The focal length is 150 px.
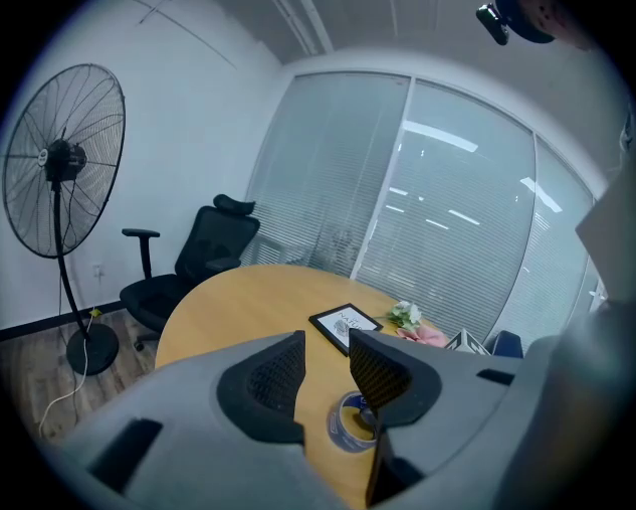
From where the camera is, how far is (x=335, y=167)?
92.6cm

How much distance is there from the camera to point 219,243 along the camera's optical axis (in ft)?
3.074

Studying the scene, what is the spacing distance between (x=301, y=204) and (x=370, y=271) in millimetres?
640

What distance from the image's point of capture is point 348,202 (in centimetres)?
92.1

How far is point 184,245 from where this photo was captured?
2.813 ft

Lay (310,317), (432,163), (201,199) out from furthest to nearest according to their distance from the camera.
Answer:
(201,199) > (432,163) > (310,317)

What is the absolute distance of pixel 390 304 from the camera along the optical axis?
2.302 feet

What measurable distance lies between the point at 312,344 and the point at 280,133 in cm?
143.9

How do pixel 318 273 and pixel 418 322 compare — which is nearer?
pixel 418 322

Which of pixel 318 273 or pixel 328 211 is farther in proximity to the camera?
pixel 328 211

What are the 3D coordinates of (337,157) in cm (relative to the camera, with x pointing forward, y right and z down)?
(91.4, 12.7, -65.6)

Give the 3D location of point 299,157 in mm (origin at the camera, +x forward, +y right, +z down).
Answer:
(1004, -134, -719)

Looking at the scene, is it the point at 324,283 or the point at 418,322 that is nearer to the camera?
the point at 418,322

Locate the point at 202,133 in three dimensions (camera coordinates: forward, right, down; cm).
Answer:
(77.4, -84.5, -89.0)

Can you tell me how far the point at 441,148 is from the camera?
66.3 cm

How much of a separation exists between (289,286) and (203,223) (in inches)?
34.97

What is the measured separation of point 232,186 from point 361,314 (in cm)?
130.0

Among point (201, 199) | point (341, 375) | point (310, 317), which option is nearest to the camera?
point (341, 375)

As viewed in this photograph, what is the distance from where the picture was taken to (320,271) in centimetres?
88.1

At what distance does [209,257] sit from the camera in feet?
2.934

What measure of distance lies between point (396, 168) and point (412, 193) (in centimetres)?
18.2

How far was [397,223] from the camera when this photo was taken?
81.9cm

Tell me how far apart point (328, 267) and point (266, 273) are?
1.579ft
